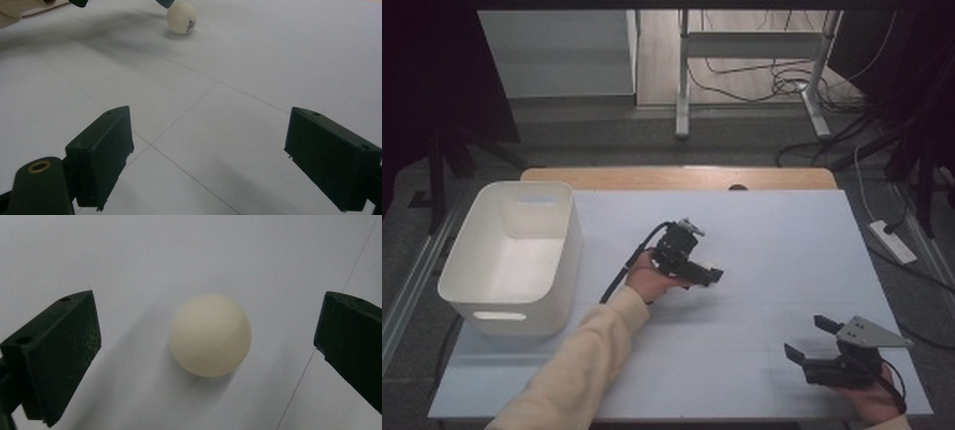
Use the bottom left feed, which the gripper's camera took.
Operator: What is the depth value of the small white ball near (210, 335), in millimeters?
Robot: roughly 100 millimeters
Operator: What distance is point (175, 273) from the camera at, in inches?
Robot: roughly 5.9 inches
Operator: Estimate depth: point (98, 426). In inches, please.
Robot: roughly 4.4 inches
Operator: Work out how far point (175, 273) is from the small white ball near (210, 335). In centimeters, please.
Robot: roughly 6.4 centimeters
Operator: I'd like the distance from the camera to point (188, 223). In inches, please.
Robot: roughly 6.6 inches
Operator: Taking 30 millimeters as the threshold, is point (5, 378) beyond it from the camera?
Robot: yes
